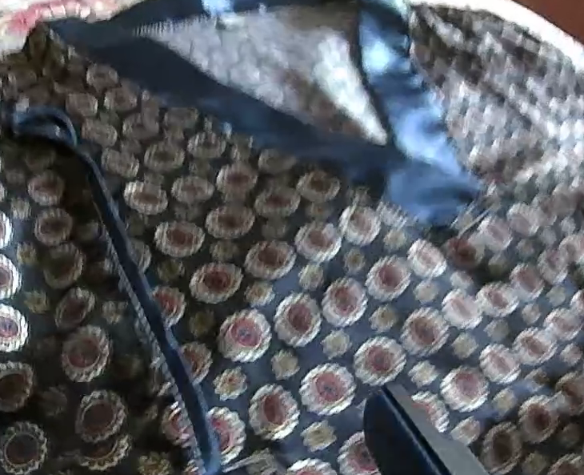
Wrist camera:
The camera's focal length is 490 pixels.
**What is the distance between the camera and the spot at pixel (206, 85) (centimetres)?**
The spot at pixel (206, 85) sits about 24.1 cm away.

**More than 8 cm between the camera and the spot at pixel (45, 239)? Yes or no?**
Yes.

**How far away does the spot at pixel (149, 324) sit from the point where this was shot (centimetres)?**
Around 14.0 cm.

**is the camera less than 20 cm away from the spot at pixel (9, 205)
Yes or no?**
Yes.

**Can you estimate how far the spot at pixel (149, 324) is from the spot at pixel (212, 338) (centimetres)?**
2.0 cm

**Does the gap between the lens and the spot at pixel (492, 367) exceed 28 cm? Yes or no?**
No.

